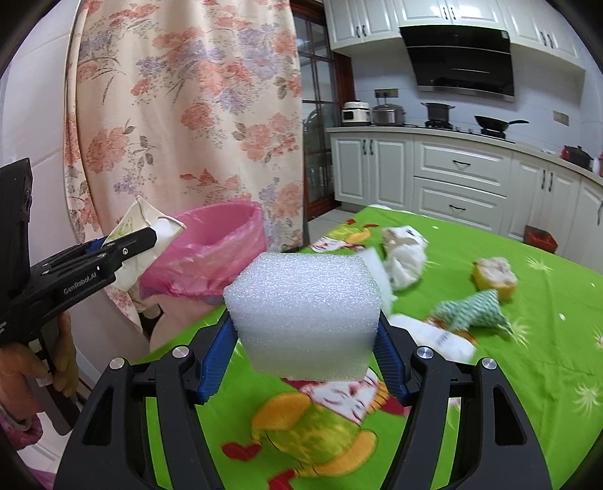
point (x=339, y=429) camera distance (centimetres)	14.4
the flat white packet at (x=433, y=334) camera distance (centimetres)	17.9
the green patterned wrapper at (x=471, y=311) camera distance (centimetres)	18.6
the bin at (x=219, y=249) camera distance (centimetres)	27.3
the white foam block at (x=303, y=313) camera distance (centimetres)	9.7
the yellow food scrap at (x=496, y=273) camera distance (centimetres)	22.7
